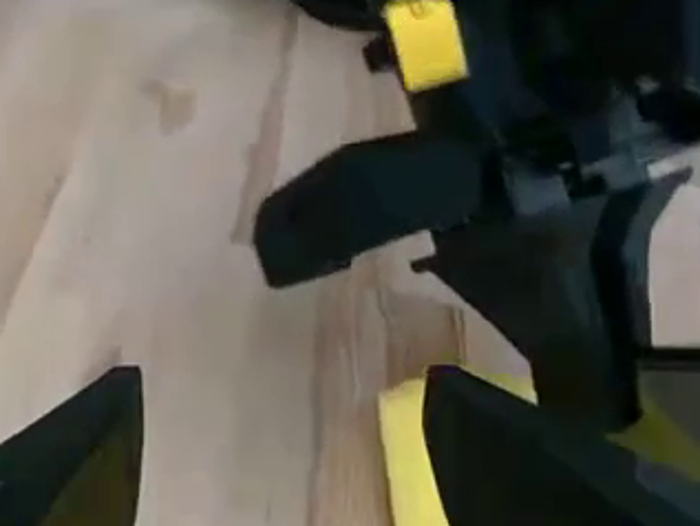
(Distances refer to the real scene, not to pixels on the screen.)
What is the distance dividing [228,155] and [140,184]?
0.153 feet

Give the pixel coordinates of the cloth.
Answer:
(433, 520)

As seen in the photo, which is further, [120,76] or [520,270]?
[120,76]

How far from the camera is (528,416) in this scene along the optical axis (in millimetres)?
90

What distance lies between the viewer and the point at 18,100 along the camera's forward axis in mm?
302

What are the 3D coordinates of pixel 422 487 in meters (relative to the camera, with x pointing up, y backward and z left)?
(-0.076, -0.248, -0.023)

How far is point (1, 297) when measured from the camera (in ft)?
0.80

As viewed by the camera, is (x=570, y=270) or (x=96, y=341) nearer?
(x=570, y=270)

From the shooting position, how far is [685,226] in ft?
1.33

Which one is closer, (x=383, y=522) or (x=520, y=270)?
(x=520, y=270)

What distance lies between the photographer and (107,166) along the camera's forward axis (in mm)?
297

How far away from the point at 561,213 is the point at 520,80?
0.04 m

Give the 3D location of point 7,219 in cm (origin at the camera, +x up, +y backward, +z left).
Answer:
(1.7, -26.3, 13.5)

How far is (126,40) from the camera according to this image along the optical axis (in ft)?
1.15

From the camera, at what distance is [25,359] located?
0.23 meters

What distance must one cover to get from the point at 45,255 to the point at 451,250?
0.15 metres

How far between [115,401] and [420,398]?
198 mm

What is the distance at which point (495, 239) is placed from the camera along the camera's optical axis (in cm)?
19.8
